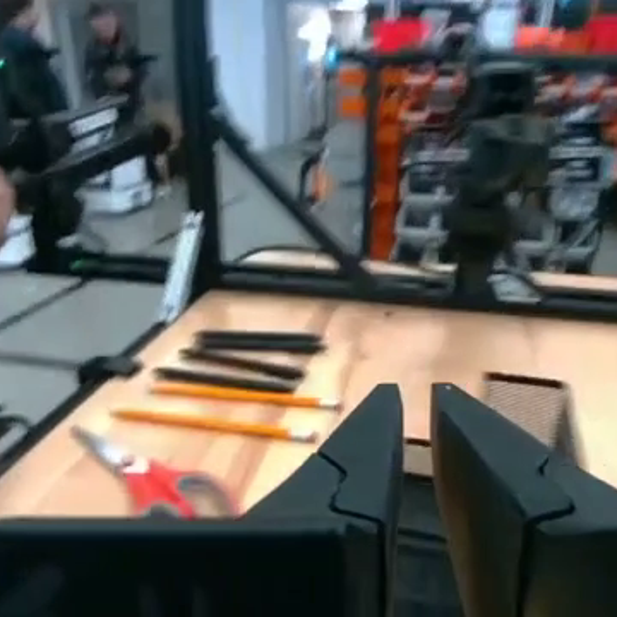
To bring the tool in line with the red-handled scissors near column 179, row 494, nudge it left.
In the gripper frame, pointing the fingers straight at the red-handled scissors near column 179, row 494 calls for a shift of 0.134 meters left and 0.195 meters down.
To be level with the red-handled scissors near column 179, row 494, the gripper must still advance 0.211 meters.
